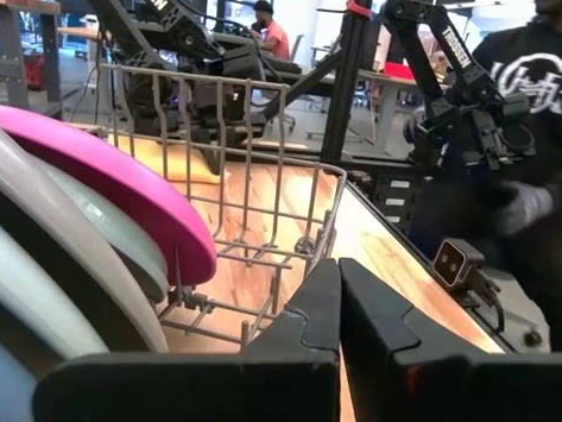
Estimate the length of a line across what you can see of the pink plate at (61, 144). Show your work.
Actual span ≈ 13.2 cm
Opposite edges: (39, 114), (214, 274)
Apparent span = √((214 - 39)² + (274 - 114)²) = 237 px
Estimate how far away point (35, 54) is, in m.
2.858
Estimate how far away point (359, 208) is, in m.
0.625
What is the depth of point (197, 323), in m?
0.314
